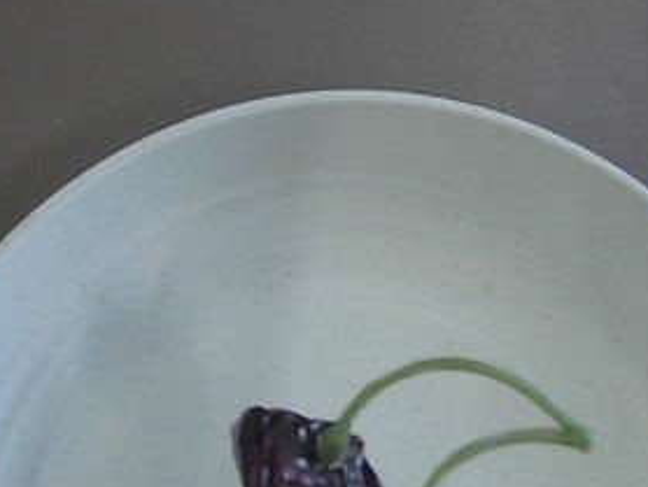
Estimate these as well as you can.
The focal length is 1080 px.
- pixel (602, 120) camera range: 11.0 in.
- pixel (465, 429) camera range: 9.5 in.
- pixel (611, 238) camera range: 9.7 in.
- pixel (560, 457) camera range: 9.6 in.
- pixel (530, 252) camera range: 9.8 in.
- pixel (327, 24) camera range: 10.7 in.
